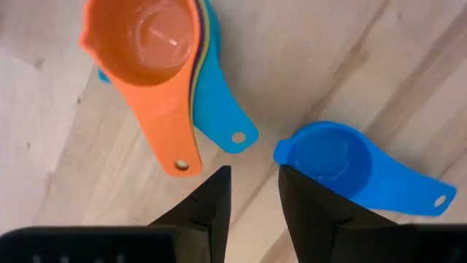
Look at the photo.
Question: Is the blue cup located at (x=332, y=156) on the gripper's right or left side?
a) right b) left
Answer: a

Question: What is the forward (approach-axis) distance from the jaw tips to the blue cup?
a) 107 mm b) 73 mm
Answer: b

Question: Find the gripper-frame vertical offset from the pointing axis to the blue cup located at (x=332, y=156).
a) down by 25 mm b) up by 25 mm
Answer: a

